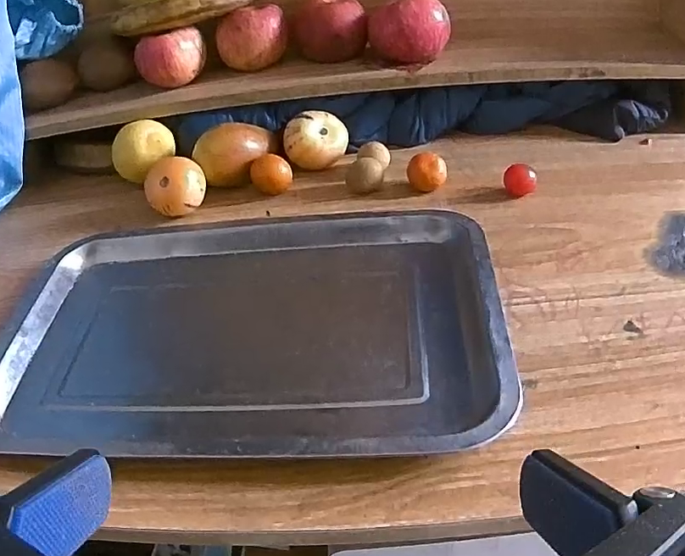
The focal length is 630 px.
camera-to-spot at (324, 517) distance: 25.6 cm
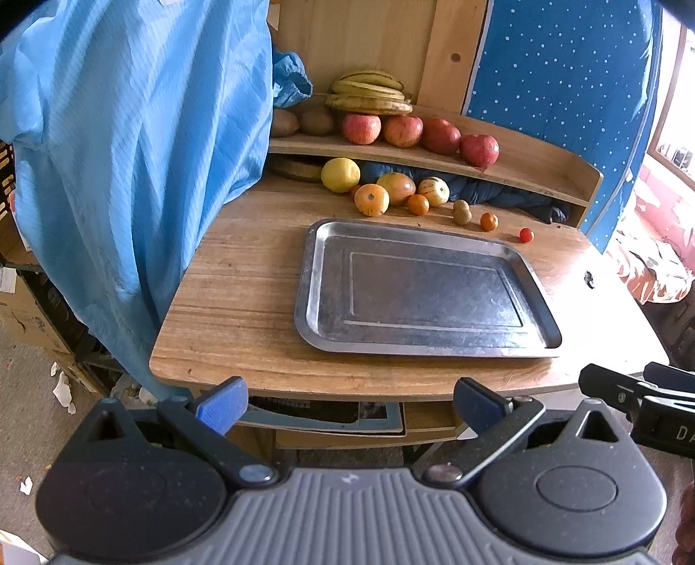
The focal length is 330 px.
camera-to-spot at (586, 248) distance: 48.6 cm
